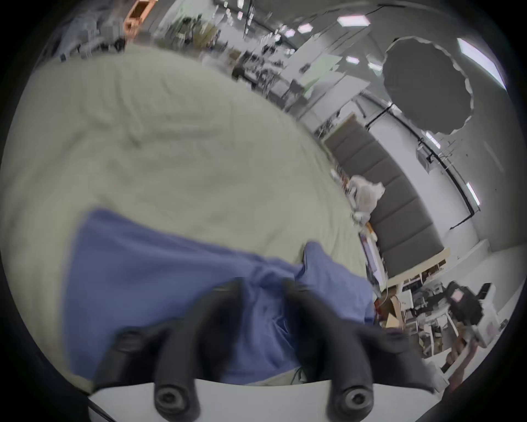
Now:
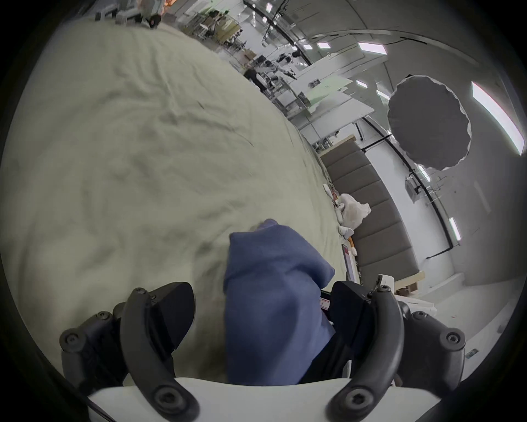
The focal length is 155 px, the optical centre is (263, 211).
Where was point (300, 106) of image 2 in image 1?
[295, 93]
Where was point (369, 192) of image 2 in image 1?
[381, 170]
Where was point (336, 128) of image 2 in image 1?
[336, 109]
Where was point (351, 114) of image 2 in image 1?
[348, 92]
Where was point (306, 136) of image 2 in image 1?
[307, 123]
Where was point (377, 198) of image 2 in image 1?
[389, 175]
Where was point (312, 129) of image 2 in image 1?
[312, 114]
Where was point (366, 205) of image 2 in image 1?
[379, 185]
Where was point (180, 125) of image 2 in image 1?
[144, 147]
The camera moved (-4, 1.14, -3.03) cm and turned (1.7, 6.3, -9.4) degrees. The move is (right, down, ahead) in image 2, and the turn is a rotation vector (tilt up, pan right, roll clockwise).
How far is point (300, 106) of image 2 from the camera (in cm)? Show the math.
In image 1: (295, 93)
Lens distortion: too large to triangulate
Depth by eye ~ 340.7 cm
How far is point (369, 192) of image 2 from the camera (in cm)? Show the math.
In image 1: (381, 170)
Lens distortion: too large to triangulate
Depth by eye ~ 86.4 cm
